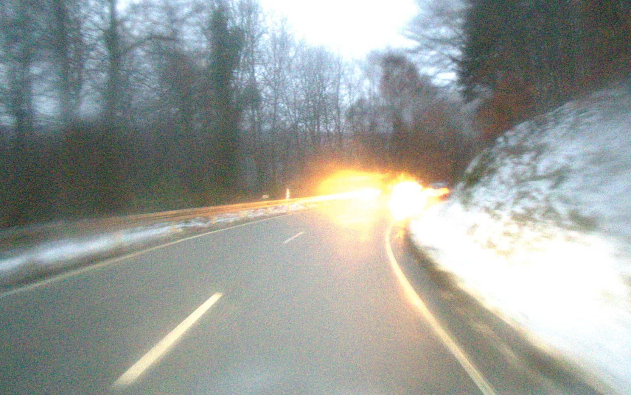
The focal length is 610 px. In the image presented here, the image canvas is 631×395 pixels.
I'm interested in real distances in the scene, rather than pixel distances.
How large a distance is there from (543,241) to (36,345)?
8.24m

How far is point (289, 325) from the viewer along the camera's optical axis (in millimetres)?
6935

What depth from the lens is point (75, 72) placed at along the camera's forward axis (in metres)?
25.3

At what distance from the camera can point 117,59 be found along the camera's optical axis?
2473 centimetres

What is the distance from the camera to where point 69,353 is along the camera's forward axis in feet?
18.7

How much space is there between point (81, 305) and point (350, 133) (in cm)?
6253

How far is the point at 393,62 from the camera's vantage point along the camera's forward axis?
33217mm

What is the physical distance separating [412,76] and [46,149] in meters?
17.3

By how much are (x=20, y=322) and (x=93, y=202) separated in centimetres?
1694

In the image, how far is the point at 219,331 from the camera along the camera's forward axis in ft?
21.9

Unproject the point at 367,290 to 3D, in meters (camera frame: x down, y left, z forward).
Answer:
(1.35, -0.80, 9.37)

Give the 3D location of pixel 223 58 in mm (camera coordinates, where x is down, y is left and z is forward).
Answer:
(-10781, 7473, 49661)

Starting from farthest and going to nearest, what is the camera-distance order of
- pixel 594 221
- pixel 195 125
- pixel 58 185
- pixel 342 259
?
pixel 195 125 > pixel 58 185 > pixel 342 259 > pixel 594 221

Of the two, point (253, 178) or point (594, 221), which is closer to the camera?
point (594, 221)

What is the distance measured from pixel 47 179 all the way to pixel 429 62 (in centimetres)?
1731

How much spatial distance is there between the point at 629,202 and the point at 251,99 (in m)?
42.3

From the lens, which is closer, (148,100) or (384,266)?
(384,266)

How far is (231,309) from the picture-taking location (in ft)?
25.4

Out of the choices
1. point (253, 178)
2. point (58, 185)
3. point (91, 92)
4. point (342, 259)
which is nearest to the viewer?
point (342, 259)

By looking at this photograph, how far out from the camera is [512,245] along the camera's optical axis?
1199cm

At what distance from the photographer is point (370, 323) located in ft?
23.4

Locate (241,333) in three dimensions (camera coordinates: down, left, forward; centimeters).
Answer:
(136, 77, 645)

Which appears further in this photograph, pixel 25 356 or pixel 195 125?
pixel 195 125
